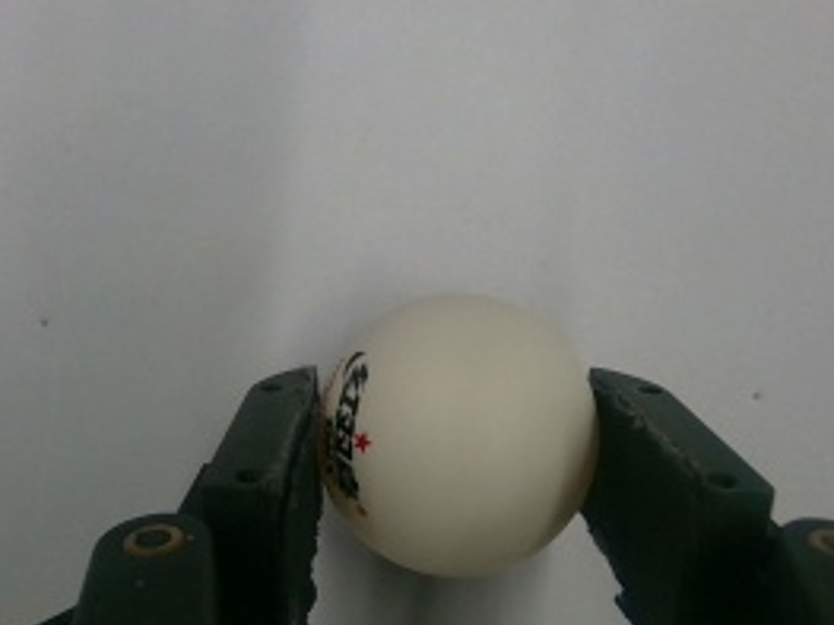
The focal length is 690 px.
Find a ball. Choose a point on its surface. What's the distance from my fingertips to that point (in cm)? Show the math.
Where the fingertips would meet: at (455, 420), depth ≈ 11.2 cm
Ball: at (458, 433), depth ≈ 7.5 cm
Ahead = object depth - fingertip depth = 7.5 - 11.2 = -3.7 cm
Right of the fingertips ≈ -0.3 cm
Down from the fingertips ≈ -0.1 cm
Distance = sqrt(ahead^2 + right^2 + down^2) = sqrt((-3.7)^2 + (-0.3)^2 + (-0.1)^2) = 3.7 cm
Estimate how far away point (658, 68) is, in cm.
12.4
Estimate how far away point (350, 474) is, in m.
0.081
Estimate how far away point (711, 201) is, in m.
0.124
